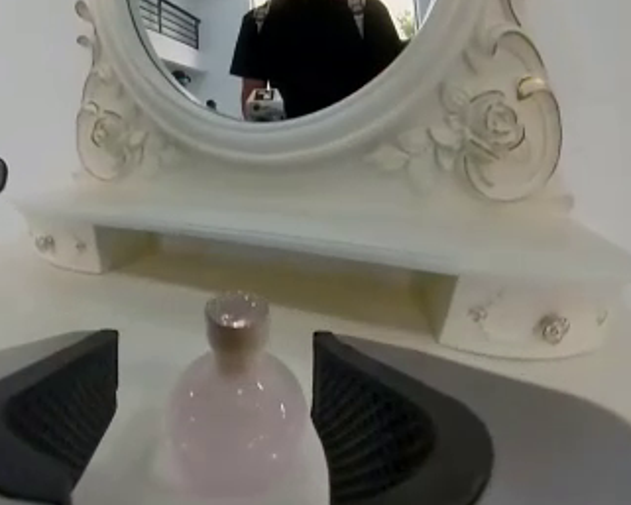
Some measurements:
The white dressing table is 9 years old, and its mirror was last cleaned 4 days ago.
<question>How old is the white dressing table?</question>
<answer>The white dressing table is 9 years old.</answer>
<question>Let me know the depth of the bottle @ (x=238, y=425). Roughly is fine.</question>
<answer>approximately 6 inches</answer>
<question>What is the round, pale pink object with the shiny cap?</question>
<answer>It looks like a small bottle.</answer>
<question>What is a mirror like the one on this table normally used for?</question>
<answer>It is normally used for looking at your own reflection, such as when getting ready.</answer>
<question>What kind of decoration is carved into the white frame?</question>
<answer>It has raised flowers, leaves and curling scrolls.</answer>
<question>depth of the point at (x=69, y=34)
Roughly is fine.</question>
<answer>approximately 11 inches</answer>
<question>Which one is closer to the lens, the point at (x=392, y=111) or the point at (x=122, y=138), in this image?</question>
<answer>the point at (x=392, y=111)</answer>
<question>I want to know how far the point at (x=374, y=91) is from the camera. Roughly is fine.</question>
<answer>approximately 11 inches</answer>
